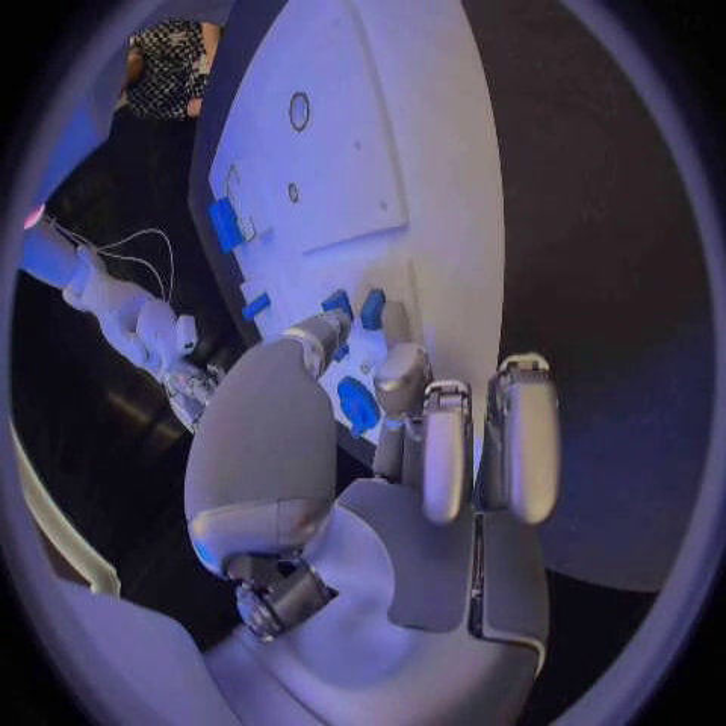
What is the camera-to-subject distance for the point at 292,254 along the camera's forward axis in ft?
0.582

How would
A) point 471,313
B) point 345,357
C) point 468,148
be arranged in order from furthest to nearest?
point 345,357 → point 471,313 → point 468,148

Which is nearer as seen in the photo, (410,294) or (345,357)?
(410,294)

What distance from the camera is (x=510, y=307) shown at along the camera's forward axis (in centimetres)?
8.7

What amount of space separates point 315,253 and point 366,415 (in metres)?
0.144

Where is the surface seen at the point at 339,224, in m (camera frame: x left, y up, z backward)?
(0.017, 0.073, -0.122)

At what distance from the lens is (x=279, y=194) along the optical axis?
0.465ft

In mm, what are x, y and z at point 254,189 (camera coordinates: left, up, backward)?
(106, 134, -154)

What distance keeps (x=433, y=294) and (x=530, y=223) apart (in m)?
0.061

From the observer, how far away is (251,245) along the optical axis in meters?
0.231

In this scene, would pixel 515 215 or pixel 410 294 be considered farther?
pixel 410 294

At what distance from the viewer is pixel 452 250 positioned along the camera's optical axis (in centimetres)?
9.3

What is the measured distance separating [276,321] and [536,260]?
29.3 centimetres

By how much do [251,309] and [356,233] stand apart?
17.9 centimetres

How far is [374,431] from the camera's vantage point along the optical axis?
272 millimetres

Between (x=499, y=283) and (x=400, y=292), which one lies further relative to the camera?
(x=400, y=292)

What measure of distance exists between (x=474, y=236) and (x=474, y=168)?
26 millimetres

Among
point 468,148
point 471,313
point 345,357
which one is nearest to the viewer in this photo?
point 468,148

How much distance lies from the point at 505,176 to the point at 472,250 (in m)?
0.033

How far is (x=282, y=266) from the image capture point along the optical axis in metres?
0.201

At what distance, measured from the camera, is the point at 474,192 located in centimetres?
7.2

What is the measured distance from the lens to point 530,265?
7.2 cm

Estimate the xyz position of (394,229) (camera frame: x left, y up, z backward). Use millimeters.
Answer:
(-16, 62, -107)
